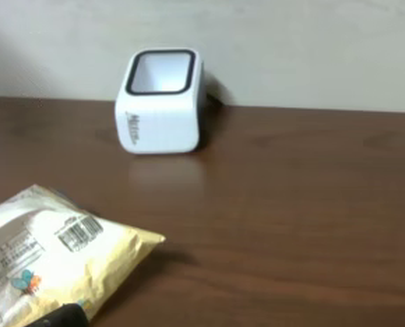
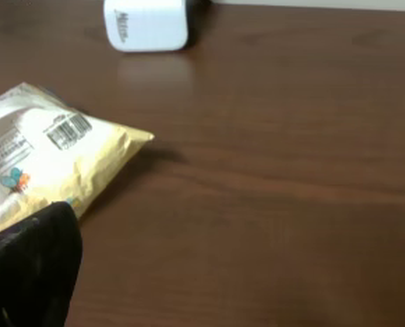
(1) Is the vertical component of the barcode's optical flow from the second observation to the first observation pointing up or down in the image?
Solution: down
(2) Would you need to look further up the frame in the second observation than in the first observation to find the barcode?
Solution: yes
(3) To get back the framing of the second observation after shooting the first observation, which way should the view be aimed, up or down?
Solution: down
